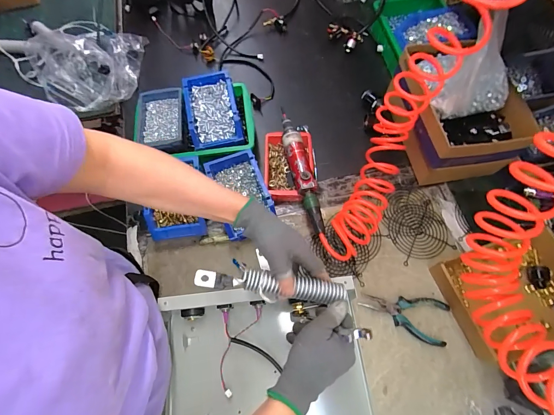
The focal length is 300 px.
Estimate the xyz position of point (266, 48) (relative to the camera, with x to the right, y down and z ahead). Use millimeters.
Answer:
(-28, -436, 834)

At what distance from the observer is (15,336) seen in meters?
0.197

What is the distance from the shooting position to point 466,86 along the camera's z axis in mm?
519

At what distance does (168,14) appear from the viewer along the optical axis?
0.897 meters

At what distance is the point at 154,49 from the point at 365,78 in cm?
57.7

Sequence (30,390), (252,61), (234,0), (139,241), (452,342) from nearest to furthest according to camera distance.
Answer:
(30,390), (452,342), (139,241), (252,61), (234,0)

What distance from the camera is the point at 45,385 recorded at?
20.1 cm

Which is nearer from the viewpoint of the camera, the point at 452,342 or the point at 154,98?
the point at 452,342

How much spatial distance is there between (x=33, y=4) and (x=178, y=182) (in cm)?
95.3

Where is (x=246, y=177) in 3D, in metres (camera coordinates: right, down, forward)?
(-0.063, -0.062, 0.623)

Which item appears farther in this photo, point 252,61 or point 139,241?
point 252,61

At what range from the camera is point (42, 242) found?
237 mm

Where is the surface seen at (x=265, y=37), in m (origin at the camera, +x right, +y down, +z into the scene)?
(-0.033, -0.475, 0.850)

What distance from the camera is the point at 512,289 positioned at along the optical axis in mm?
574

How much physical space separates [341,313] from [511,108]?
56.4cm

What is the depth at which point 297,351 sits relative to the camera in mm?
351

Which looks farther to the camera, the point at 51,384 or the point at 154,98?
the point at 154,98

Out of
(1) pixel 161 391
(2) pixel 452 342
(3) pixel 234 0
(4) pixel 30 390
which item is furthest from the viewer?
(3) pixel 234 0

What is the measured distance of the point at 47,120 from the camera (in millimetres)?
275

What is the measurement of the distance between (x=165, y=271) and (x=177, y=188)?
0.275 m

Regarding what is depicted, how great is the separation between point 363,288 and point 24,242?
0.510 m

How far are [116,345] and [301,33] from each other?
2.813 ft

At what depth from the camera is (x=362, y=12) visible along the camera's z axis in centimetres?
88.6
